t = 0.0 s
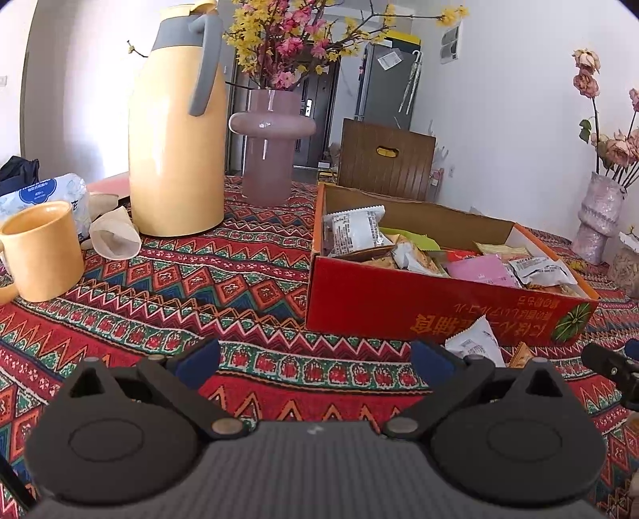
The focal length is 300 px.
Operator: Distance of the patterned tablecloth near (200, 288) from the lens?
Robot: 267 mm
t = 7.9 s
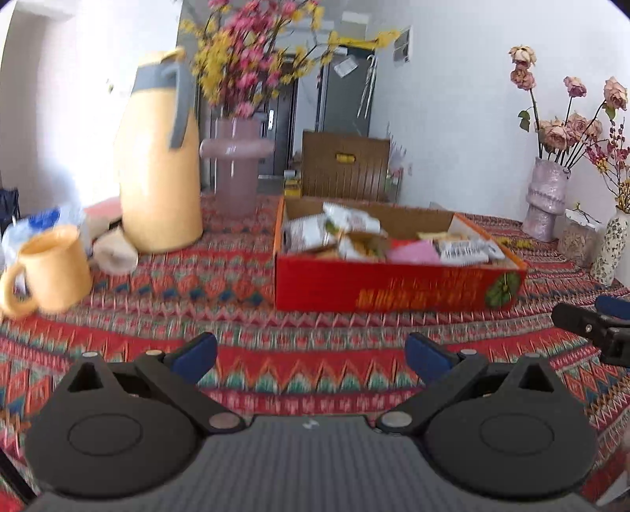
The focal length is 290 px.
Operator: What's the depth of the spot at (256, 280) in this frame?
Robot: 365 mm
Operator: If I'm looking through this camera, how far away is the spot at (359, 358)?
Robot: 258 mm
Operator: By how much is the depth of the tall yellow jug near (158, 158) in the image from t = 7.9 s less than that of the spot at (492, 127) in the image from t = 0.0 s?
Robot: 931 mm
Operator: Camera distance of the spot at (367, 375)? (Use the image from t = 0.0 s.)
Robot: 206 mm
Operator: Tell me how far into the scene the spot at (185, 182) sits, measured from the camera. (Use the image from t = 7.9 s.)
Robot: 398 mm
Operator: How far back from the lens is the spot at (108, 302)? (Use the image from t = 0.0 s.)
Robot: 227 mm
